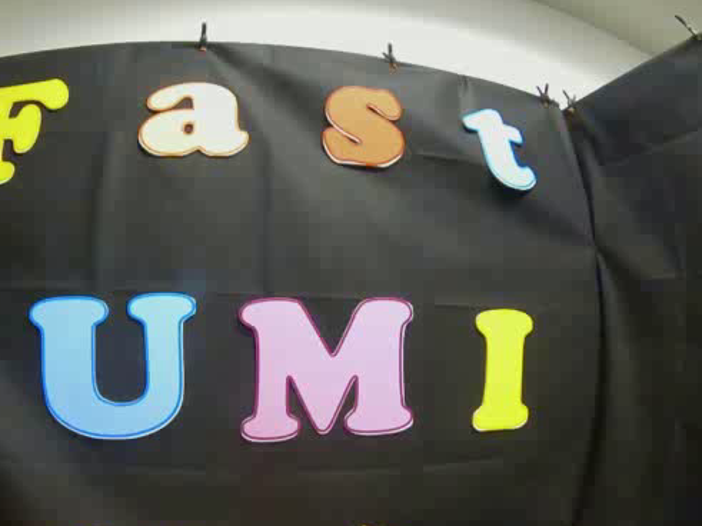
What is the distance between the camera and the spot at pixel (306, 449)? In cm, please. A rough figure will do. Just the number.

80

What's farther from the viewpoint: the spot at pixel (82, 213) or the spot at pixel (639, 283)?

spot at pixel (639, 283)

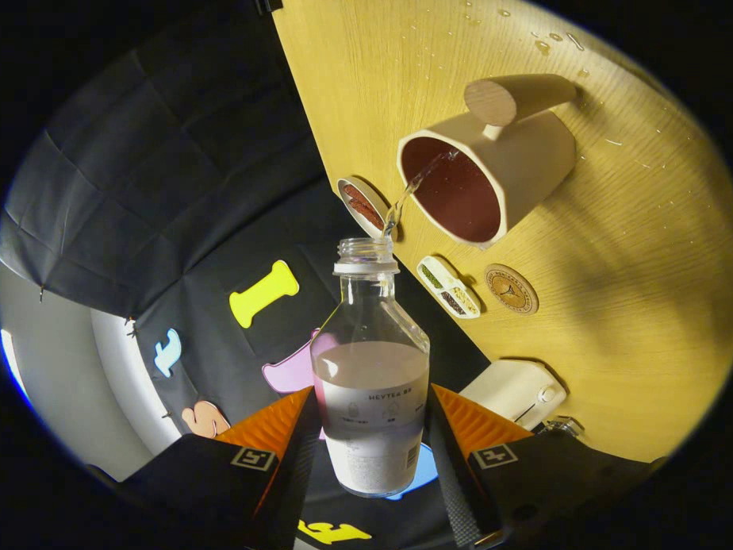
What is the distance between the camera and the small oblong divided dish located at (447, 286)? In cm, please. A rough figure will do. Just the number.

47

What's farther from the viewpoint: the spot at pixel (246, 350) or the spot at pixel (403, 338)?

spot at pixel (246, 350)

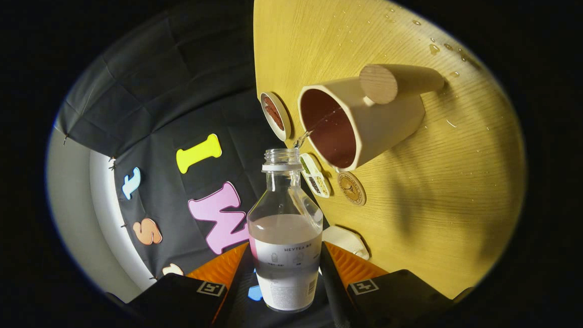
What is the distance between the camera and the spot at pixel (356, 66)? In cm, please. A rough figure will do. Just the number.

16

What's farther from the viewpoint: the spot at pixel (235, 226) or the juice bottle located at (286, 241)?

spot at pixel (235, 226)

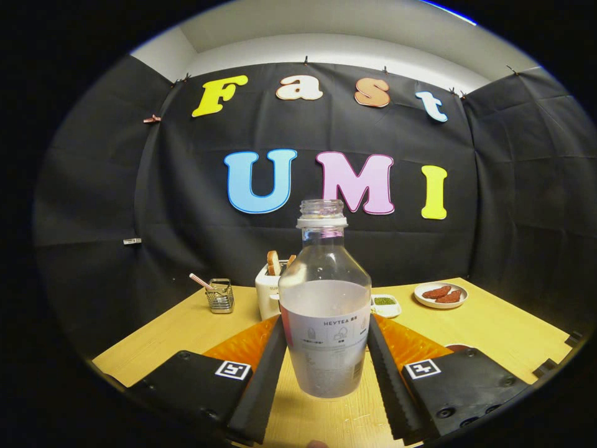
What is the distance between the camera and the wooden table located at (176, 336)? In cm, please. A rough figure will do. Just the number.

40

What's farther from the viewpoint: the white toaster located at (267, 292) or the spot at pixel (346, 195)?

spot at pixel (346, 195)

